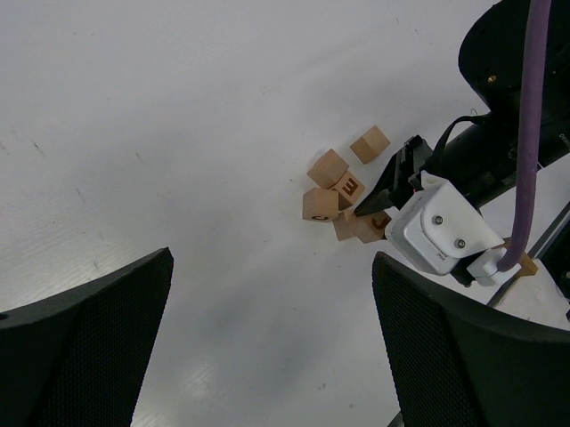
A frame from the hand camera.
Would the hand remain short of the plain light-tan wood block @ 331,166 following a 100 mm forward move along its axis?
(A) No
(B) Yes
B
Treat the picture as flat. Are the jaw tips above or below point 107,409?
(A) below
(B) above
B
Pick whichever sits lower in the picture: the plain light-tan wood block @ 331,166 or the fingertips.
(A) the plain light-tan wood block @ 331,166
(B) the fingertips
B
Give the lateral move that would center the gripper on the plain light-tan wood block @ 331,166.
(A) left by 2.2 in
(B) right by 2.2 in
B
